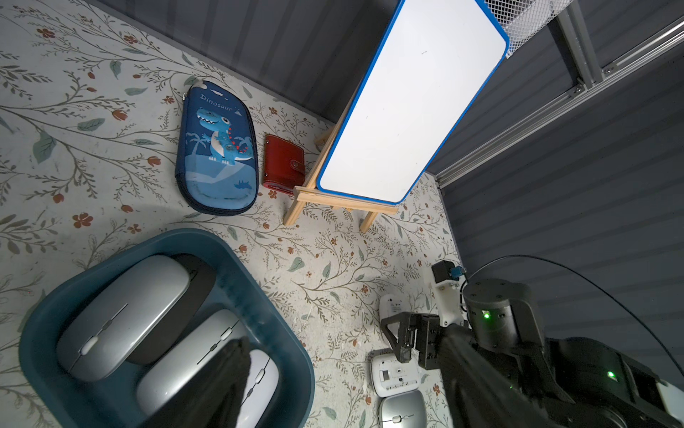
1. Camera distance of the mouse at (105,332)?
I'd say 21.2 centimetres.
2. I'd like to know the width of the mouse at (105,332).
Around 5.7 centimetres, I'd say.
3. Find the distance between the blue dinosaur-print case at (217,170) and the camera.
Roughly 34.8 centimetres from the viewpoint.
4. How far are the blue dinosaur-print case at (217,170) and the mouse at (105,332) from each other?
My estimate is 21.0 centimetres.
